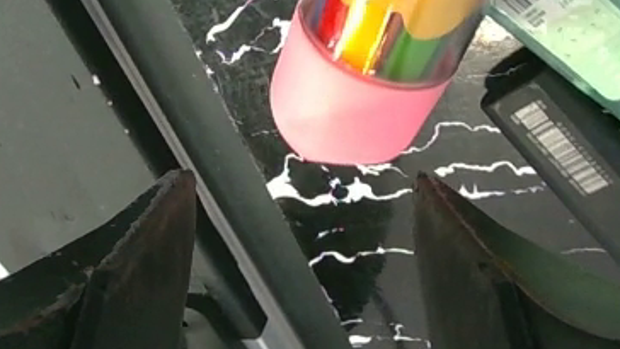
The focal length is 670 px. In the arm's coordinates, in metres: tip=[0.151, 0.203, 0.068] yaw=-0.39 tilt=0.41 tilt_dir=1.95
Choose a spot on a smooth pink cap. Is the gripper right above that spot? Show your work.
Smooth pink cap: pixel (338, 116)
Where the gripper would land: (325, 136)
Offset right in the image ≈ 0.003 m
Offset up in the image ≈ 0.007 m
Image right, in the arm's axes = (cos(yaw), sin(yaw)) = (cos(-0.39), sin(-0.39)) = (0.925, -0.380)
Image up, in the arm's axes = (-sin(yaw), cos(yaw)) = (0.380, 0.925)
Move = offset right · image right + offset up · image up = 0.003 · (0.925, -0.380) + 0.007 · (0.380, 0.925) = (0.005, 0.005) m
Target = tip + move = (0.151, 0.203) + (0.005, 0.005) = (0.156, 0.208) m
Distance to move = √(0.005² + 0.005²) = 0.007 m
Lined up (within 0.02 m)? 0.007 < 0.02, so yes
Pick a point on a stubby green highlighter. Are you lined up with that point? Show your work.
Stubby green highlighter: pixel (561, 0)
Where the gripper would land: (325, 136)
Offset right in the image ≈ 0.050 m
Offset up in the image ≈ 0.031 m
Image right, in the arm's axes = (cos(yaw), sin(yaw)) = (cos(-0.39), sin(-0.39)) = (0.925, -0.380)
Image up, in the arm's axes = (-sin(yaw), cos(yaw)) = (0.380, 0.925)
Move = offset right · image right + offset up · image up = 0.050 · (0.925, -0.380) + 0.031 · (0.380, 0.925) = (0.058, 0.010) m
Target = tip + move = (0.151, 0.203) + (0.058, 0.010) = (0.209, 0.213) m
Distance to move = √(0.058² + 0.010²) = 0.059 m
Lined up (within 0.02 m)? 0.059 ≥ 0.02, so no
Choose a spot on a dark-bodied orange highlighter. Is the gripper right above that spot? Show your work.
Dark-bodied orange highlighter: pixel (576, 147)
Where the gripper would land: (325, 136)
Offset right in the image ≈ 0.062 m
Offset up in the image ≈ -0.011 m
Image right, in the arm's axes = (cos(yaw), sin(yaw)) = (cos(-0.39), sin(-0.39)) = (0.925, -0.380)
Image up, in the arm's axes = (-sin(yaw), cos(yaw)) = (0.380, 0.925)
Move = offset right · image right + offset up · image up = 0.062 · (0.925, -0.380) + (-0.011) · (0.380, 0.925) = (0.053, -0.034) m
Target = tip + move = (0.151, 0.203) + (0.053, -0.034) = (0.204, 0.169) m
Distance to move = √(0.053² + (-0.034)²) = 0.063 m
Lined up (within 0.02 m)? 0.063 ≥ 0.02, so no
